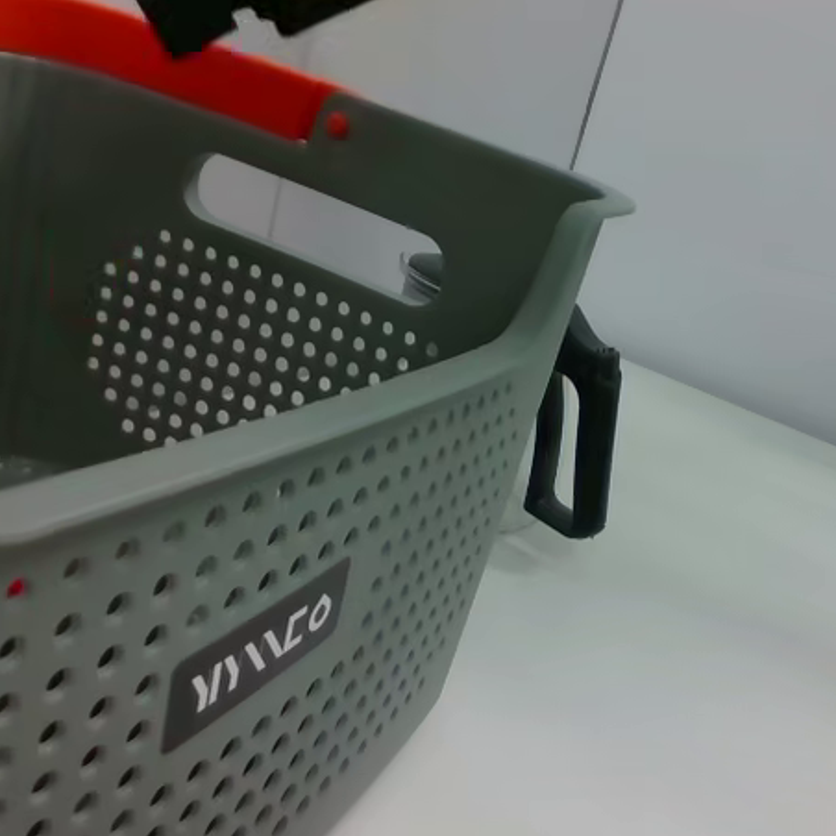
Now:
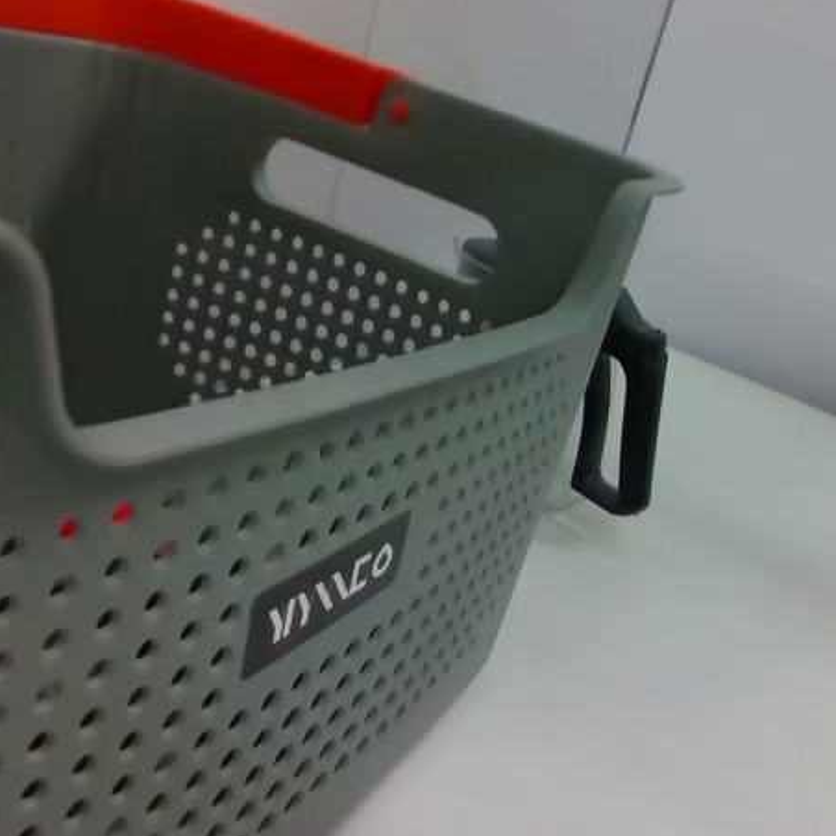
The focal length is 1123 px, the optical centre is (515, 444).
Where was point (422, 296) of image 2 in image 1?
[365, 318]
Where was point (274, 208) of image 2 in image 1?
[208, 225]
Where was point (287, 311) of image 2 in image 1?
[224, 334]
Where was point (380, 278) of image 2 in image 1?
[321, 299]
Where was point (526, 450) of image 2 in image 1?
[475, 484]
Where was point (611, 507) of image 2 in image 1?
[566, 530]
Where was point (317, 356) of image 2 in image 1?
[256, 380]
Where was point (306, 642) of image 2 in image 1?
[235, 707]
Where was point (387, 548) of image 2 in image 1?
[325, 599]
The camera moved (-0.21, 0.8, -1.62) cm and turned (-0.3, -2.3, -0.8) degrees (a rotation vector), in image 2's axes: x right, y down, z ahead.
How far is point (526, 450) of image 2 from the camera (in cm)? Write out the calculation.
Same point in image 1: (475, 484)
Lens distortion: small
Without the rotation = (475, 484) rotated by (0.3, 2.3, 0.8) degrees = (520, 478)
Disparity in y = 478 - 450 = 28 px
Pixels from centre = 478 - 444 = 34 px
Depth = (focal length · move down - pixels from centre · move ahead) / disparity = (1123 · 0.8 - 34 · (-1.62)) / 28 = (898.4 - (-55.08)) / 28 = 953.48 / 28 = 34.1 cm
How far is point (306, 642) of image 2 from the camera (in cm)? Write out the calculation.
Same point in image 1: (235, 707)
Lens distortion: small
Without the rotation = (235, 707) rotated by (0.3, 2.3, 0.8) degrees = (279, 695)
Disparity in y = 695 - 642 = 53 px
Pixels from centre = 695 - 444 = 251 px
Depth = (focal length · move down - pixels from centre · move ahead) / disparity = (1123 · 0.8 - 251 · (-1.62)) / 53 = (898.4 - (-406.62)) / 53 = 1305.02 / 53 = 24.6 cm
